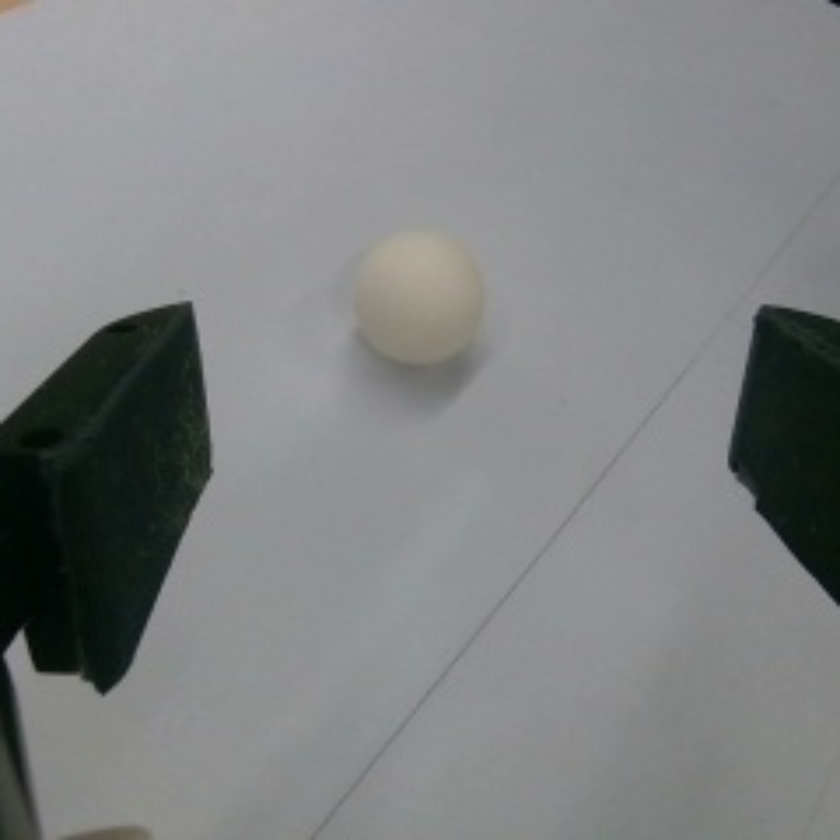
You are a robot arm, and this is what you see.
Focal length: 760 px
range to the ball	22 cm
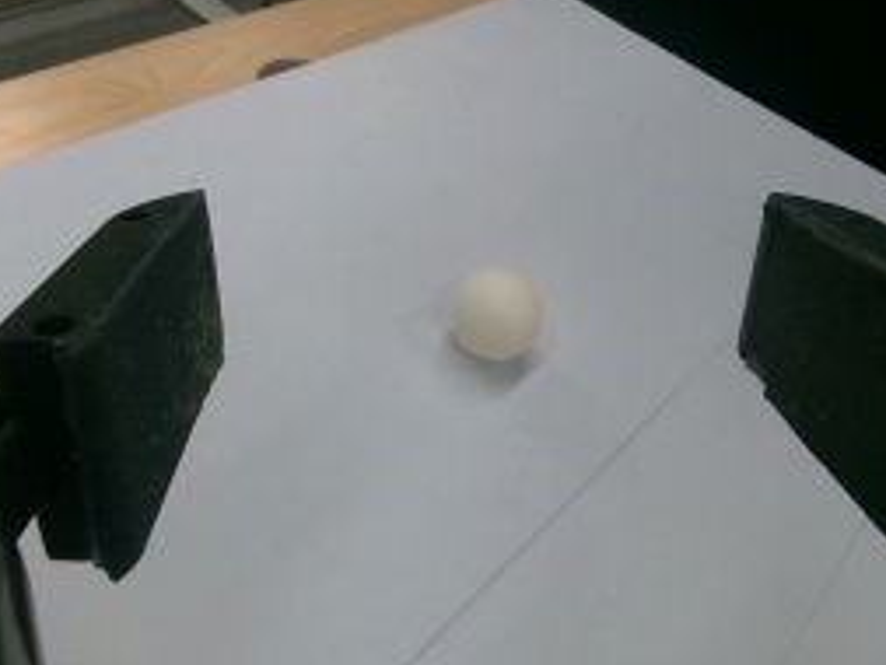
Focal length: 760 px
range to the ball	32 cm
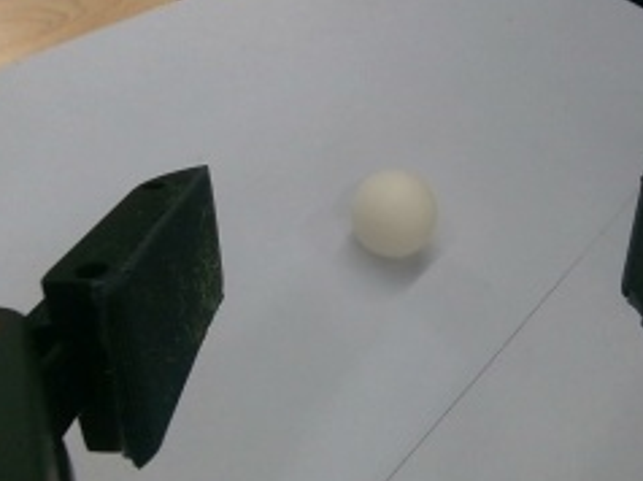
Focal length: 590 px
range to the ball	26 cm
